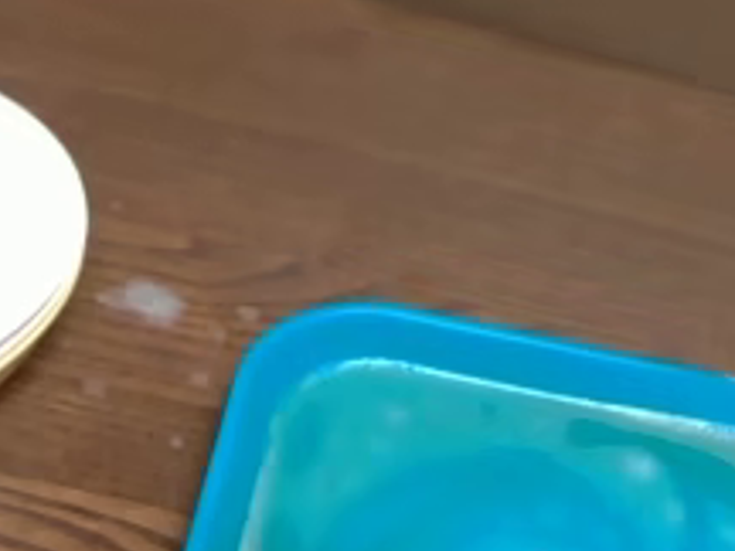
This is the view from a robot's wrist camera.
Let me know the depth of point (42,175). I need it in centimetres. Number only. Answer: 36.7
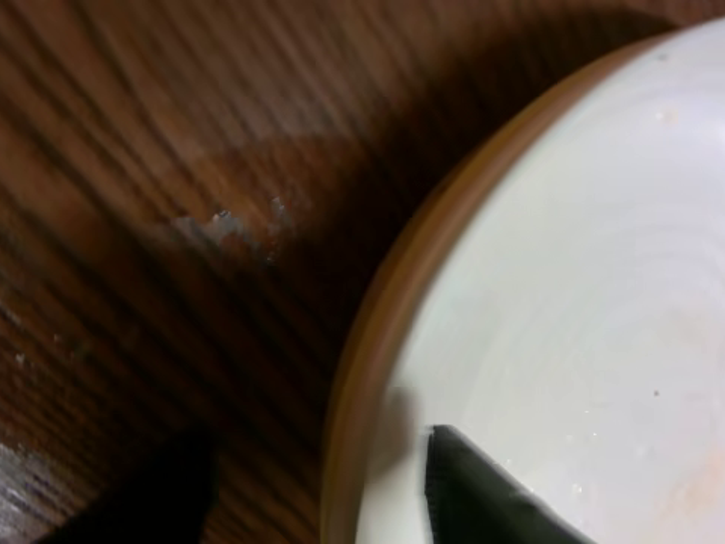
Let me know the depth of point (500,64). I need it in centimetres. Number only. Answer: 11.3
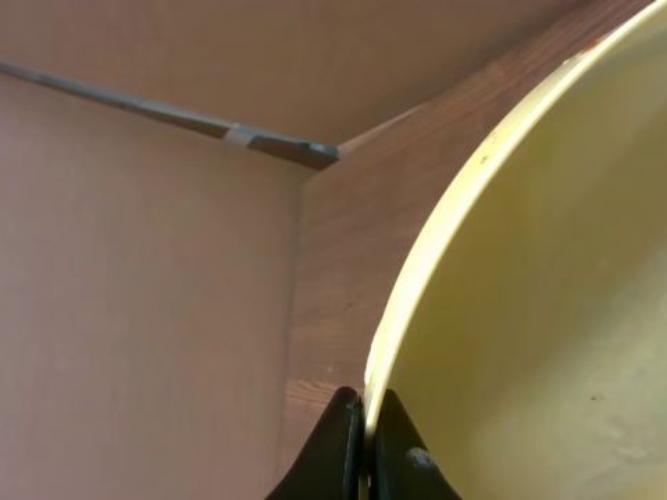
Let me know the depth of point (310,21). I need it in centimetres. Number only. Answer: 49.8
